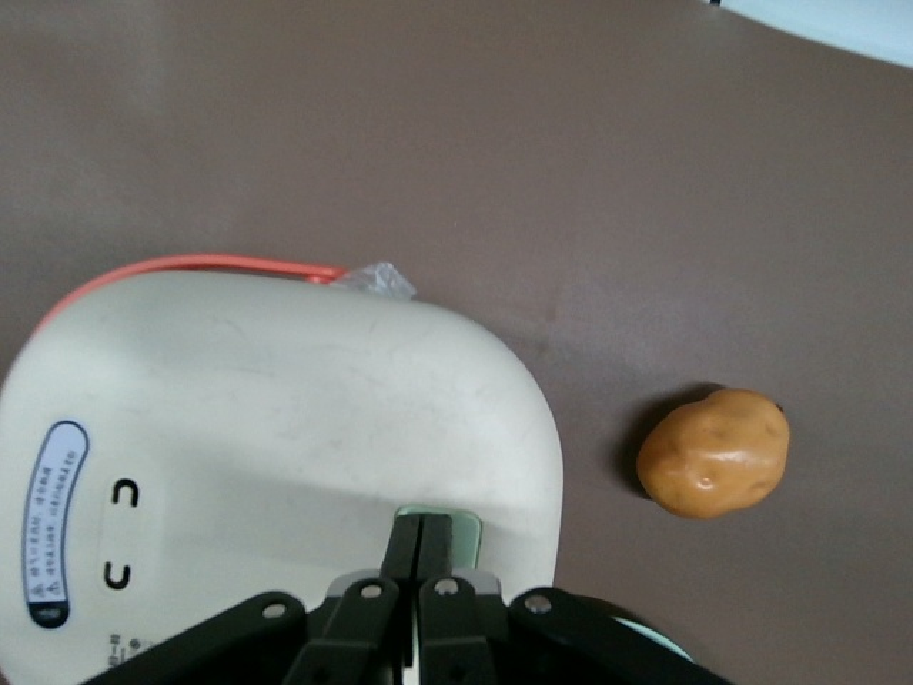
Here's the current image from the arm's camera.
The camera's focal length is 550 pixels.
Prompt: With the photo rotated by one half turn, is the small pale green button at pixel [465, 540] to the left or right of the orange-brown potato?
Response: right

Prompt: If pixel size alone were used to judge real size, would that method underestimate or overestimate the orange-brown potato relative to the small pale green button at pixel [465, 540]?
Response: underestimate

Prompt: Which arrow key, right or left, moves a cursor on this image from the small pale green button at pixel [465, 540] toward the orange-brown potato?
Response: right

Prompt: If a grayscale depth render shows close things white and distant things black, which would be blacker, the small pale green button at pixel [465, 540] or the orange-brown potato?
Response: the orange-brown potato

